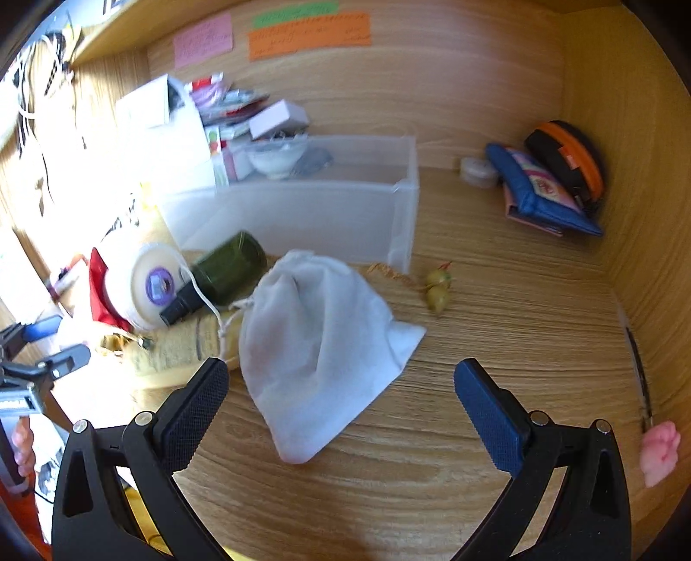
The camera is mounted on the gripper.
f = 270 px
The distance between the lens and pixel <381, 373> is 5.2 inches.
Taking depth into account, pixel <287, 213> and pixel <366, 361> are 5.0 inches apart.
Between pixel <381, 373> and pixel <131, 287>, the distance is 6.5 inches.
Along the viewing axis, pixel <287, 213> lies beyond pixel <470, 487> by 4.1 inches.
The distance between the lens and pixel <423, 394> is 5.3 inches.
